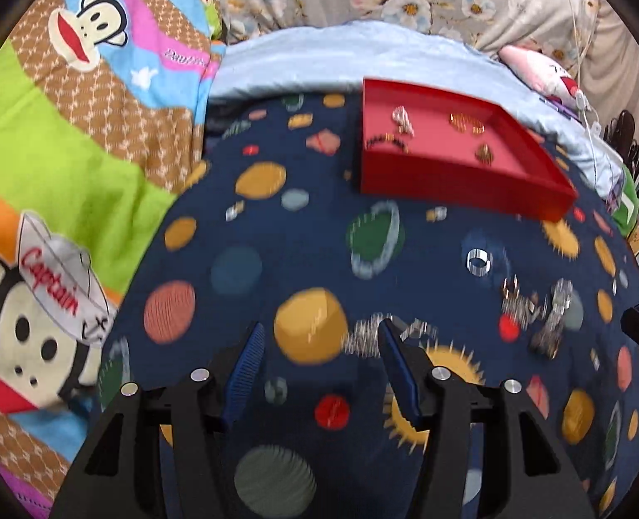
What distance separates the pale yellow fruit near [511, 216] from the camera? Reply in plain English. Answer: This image doesn't seem to have a pale yellow fruit in it.
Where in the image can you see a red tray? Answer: [457, 183]
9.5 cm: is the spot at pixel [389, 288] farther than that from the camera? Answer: yes
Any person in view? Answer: no
